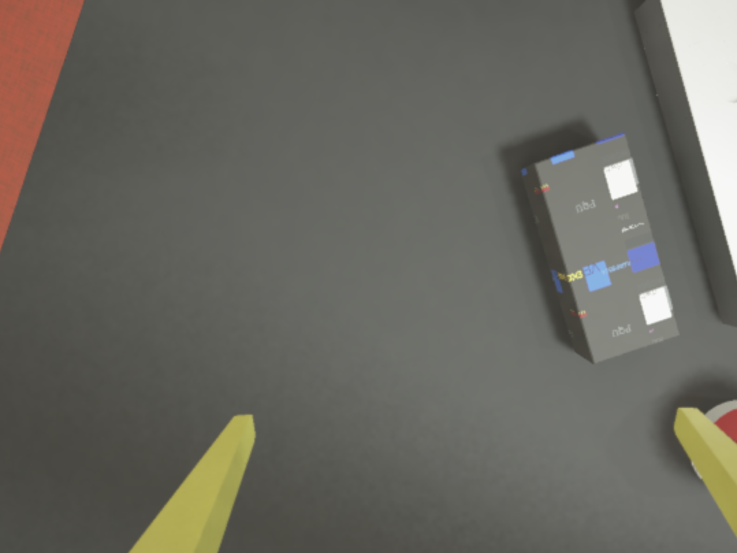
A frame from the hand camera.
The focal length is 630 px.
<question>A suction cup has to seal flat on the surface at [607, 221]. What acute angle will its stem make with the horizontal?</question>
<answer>90 degrees.</answer>
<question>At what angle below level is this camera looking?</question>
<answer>86 degrees.</answer>
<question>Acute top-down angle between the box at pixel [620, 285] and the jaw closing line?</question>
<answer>72 degrees.</answer>
